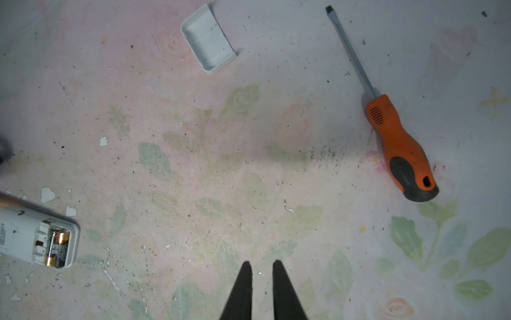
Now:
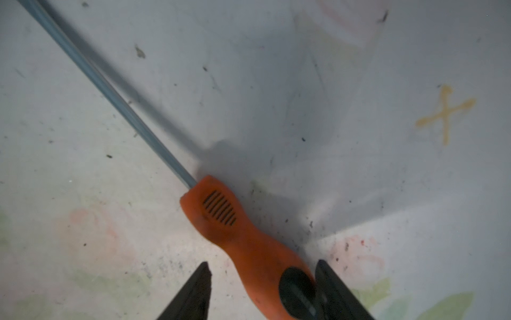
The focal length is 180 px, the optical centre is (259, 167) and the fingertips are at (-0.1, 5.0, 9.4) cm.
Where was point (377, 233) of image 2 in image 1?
[454, 162]
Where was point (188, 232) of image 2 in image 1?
[348, 133]
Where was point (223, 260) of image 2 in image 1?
[360, 157]
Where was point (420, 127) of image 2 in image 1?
[482, 104]
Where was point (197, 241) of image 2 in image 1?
[350, 140]
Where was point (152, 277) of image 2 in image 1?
[313, 158]
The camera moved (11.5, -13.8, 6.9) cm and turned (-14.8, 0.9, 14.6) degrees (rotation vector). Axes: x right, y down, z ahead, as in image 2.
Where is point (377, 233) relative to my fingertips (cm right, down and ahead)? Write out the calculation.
In image 1: (454, 162)
Lens distortion: small
Without the rotation = (454, 162) rotated by (14.8, -0.9, -14.6) degrees = (449, 62)
Disparity in y = 62 - 233 = -171 px
Pixels from centre = 62 - 167 = -105 px
Depth = (focal length · move down - pixels from centre · move ahead) / disparity = (180 · (-13.8) - (-105) · 6.9) / (-171) = (-2484 - (-724.5)) / (-171) = -1759.5 / (-171) = 10.3 cm
Right of the camera ≈ 6.7 cm
Down from the camera ≈ 3.5 cm
Offset = (right, down, depth) - fingertips = (6.7, 3.5, 10.3) - (-0.1, 5.0, 9.4) = (6.8, -1.5, 0.9) cm
Would the fingertips close on that exact spot? no
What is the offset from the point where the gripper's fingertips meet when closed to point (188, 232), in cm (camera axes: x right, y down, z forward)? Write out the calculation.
In image 1: (348, 133)
Lens distortion: small
Without the rotation = (348, 133) rotated by (14.8, -0.9, -14.6) degrees = (335, 58)
Disparity in y = 58 - 232 = -174 px
Pixels from centre = 58 - 167 = -109 px
Depth = (focal length · move down - pixels from centre · move ahead) / disparity = (180 · (-13.8) - (-109) · 6.9) / (-174) = (-2484 - (-752.1)) / (-174) = -1731.9 / (-174) = 10.0 cm
Right of the camera ≈ -4.0 cm
Down from the camera ≈ 3.3 cm
Offset = (right, down, depth) - fingertips = (-4.0, 3.3, 10.0) - (-0.1, 5.0, 9.4) = (-3.9, -1.7, 0.6) cm
Would the fingertips close on that exact spot? maybe
